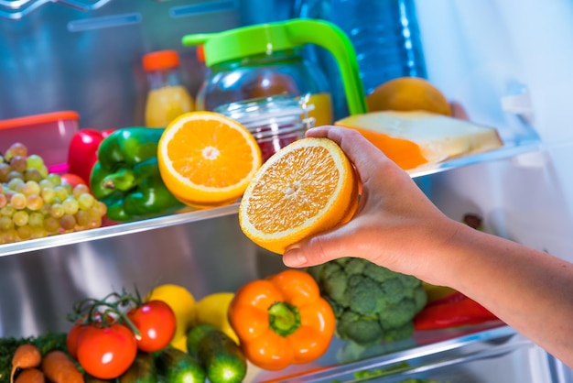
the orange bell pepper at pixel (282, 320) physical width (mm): 84
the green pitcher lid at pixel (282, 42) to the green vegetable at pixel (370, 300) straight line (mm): 240
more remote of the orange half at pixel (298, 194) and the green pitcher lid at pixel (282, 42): green pitcher lid
